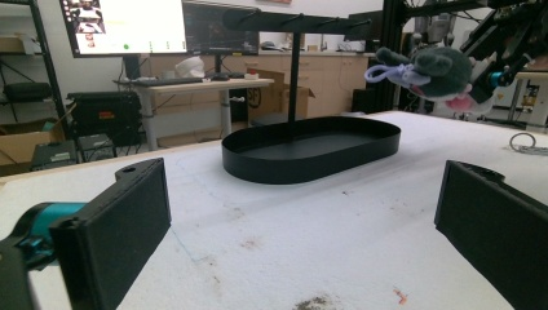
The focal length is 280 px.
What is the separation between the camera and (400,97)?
11.812 feet

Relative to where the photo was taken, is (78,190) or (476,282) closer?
(476,282)

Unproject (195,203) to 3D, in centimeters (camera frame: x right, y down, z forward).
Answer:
(-7.8, 4.8, 27.9)

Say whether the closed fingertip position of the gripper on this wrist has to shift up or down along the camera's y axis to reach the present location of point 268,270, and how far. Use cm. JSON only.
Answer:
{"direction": "down", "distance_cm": 7.1}

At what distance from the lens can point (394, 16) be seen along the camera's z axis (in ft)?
4.10

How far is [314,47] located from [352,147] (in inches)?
119.66

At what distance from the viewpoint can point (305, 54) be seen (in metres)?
2.87

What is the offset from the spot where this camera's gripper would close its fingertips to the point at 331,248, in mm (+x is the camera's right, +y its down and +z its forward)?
(34, 64, 99)

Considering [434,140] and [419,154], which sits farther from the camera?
[434,140]

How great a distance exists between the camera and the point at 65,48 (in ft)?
7.76

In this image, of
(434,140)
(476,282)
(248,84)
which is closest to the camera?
(476,282)

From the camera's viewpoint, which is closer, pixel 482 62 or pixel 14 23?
pixel 482 62

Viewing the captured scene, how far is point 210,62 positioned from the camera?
6.946ft

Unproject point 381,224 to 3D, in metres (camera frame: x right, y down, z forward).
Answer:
(0.094, 0.060, 0.243)

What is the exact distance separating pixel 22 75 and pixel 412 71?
123.56 inches

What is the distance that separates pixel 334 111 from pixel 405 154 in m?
3.05

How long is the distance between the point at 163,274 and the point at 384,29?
4.683 ft

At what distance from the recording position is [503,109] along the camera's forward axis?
3.99 meters

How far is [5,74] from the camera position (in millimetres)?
2314

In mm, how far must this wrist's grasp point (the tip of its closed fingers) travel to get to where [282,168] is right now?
198

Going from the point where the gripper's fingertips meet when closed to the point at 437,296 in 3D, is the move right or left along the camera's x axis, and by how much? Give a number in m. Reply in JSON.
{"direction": "right", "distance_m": 0.090}

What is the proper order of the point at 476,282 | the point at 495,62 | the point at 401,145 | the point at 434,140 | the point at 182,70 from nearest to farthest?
1. the point at 476,282
2. the point at 495,62
3. the point at 401,145
4. the point at 434,140
5. the point at 182,70

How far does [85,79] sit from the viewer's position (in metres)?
2.50

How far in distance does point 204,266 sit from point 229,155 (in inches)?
6.21

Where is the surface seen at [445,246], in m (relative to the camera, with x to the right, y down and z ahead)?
(0.131, 0.070, 0.214)

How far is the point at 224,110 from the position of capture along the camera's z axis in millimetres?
2073

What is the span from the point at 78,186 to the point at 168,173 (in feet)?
0.32
